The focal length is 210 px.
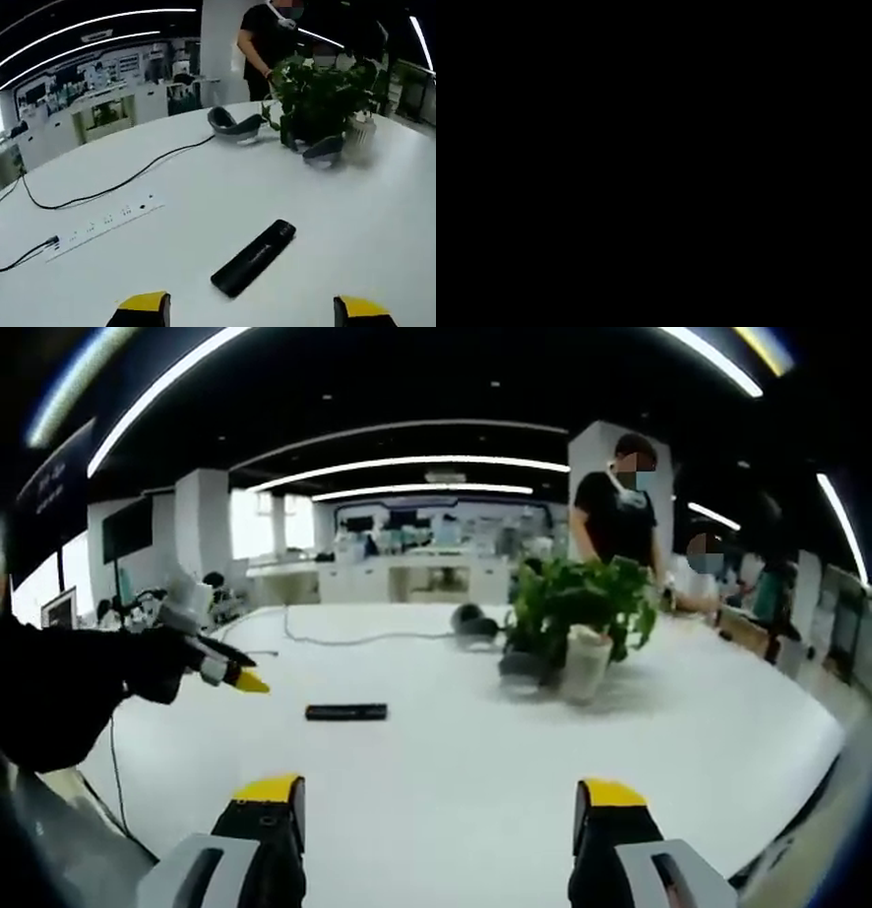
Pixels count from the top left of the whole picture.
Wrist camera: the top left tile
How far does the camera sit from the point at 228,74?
2746 mm

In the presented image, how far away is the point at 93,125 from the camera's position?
138.88 inches

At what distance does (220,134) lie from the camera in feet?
2.049

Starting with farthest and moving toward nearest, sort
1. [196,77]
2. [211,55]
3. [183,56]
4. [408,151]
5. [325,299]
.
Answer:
1. [183,56]
2. [211,55]
3. [196,77]
4. [408,151]
5. [325,299]

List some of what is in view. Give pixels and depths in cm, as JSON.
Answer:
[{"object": "potted plant", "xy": [323, 102], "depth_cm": 47.0}]

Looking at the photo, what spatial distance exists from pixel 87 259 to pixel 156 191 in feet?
0.660

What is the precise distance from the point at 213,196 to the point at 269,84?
110.3 cm

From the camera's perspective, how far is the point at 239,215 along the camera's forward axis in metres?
0.343

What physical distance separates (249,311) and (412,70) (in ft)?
21.196

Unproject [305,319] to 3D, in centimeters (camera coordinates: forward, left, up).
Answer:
(17.1, -9.3, -17.6)

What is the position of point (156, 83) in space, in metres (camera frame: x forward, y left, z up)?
(2.493, 0.816, 1.048)

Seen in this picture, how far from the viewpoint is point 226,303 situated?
0.205 metres

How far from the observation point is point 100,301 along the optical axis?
8.08 inches

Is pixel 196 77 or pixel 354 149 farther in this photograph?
pixel 196 77

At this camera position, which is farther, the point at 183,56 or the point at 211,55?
the point at 183,56

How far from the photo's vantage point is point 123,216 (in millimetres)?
358

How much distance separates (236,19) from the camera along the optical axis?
2.316 metres

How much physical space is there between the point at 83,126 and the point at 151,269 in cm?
301.8
